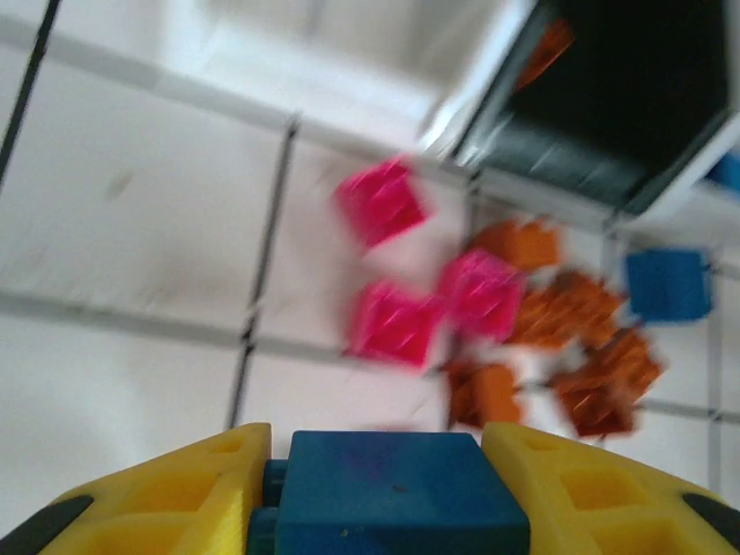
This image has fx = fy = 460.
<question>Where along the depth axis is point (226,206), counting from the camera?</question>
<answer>Roughly 7.7 inches.</answer>
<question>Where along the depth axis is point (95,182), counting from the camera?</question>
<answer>Roughly 7.0 inches.</answer>
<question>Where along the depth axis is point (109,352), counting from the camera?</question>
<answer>Roughly 6.8 inches.</answer>
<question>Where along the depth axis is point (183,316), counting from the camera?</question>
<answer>Roughly 7.2 inches.</answer>
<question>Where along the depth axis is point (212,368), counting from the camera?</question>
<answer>Roughly 7.3 inches.</answer>
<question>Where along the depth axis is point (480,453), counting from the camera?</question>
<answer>Roughly 3.4 inches.</answer>
